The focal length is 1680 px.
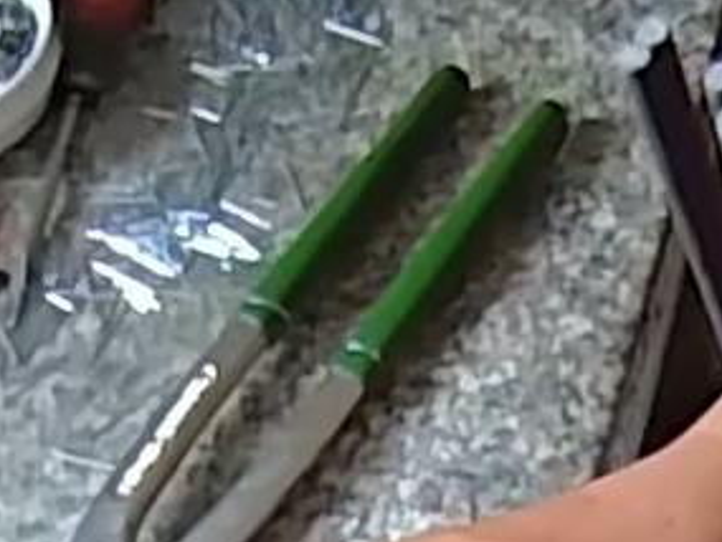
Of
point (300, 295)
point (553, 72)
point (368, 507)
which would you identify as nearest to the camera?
point (368, 507)

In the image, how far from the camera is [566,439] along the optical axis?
38.3 cm

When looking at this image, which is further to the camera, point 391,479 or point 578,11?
point 578,11

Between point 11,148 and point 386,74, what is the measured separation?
0.343 ft

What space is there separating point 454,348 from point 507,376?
16 mm

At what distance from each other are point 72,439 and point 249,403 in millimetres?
42

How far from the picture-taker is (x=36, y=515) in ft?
1.285

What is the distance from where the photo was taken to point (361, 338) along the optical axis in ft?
1.303

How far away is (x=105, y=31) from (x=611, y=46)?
14.5cm

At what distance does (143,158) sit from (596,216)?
0.126 m

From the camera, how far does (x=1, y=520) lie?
393 mm

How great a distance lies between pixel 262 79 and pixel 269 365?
100 mm

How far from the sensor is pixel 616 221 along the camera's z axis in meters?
0.423

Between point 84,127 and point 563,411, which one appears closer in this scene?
point 563,411

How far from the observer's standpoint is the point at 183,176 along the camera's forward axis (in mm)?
457

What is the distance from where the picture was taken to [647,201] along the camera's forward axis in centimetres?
42.6

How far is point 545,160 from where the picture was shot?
436 millimetres

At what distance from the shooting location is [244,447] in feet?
1.300

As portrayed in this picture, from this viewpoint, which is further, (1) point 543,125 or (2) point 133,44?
(2) point 133,44

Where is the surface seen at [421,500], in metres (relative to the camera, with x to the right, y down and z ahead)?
(0.014, 0.051, 0.378)

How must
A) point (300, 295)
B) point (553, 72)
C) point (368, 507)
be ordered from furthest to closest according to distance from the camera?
1. point (553, 72)
2. point (300, 295)
3. point (368, 507)

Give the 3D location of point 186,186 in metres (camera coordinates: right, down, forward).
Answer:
(-0.046, -0.023, 0.455)

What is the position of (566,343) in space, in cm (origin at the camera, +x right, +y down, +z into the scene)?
(4.9, 1.7, 40.1)
